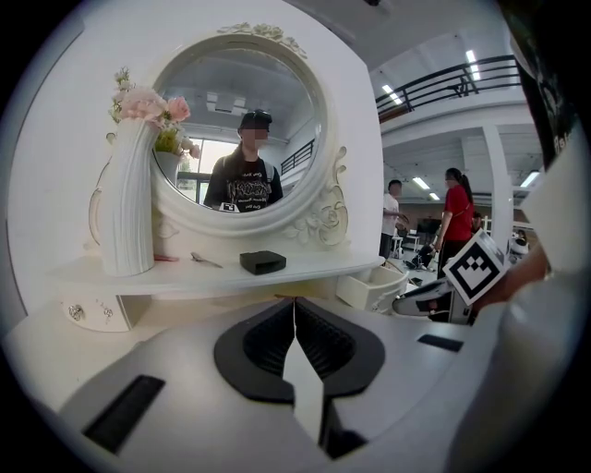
**How far into the scene is the surface at (268,239), counting from the camera?
(A) 46.8 cm
(B) 21.5 cm
(C) 31.7 cm**
(C) 31.7 cm

**distance camera the surface at (420,241)
(A) 252.4 cm
(B) 140.7 cm
(C) 452.5 cm
(D) 78.5 cm**
(C) 452.5 cm

**Compute the depth of the surface at (301,187) in camera coordinates.
(A) 68.5 cm
(B) 32.7 cm**
(B) 32.7 cm

**For my depth test, please say which of the surface at (301,118) and the surface at (227,312) is the farther object.
(A) the surface at (227,312)
(B) the surface at (301,118)**
(B) the surface at (301,118)

